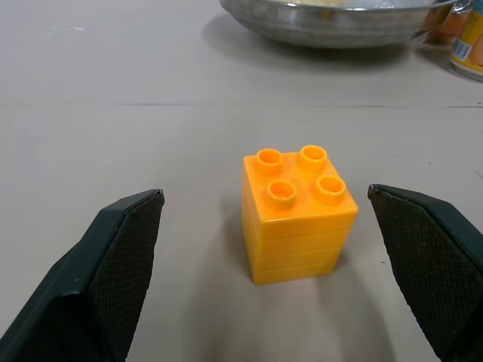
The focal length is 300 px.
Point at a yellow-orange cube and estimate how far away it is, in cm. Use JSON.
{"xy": [297, 214], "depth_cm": 9.2}
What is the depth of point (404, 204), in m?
0.08
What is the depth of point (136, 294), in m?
0.07
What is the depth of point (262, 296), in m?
0.11
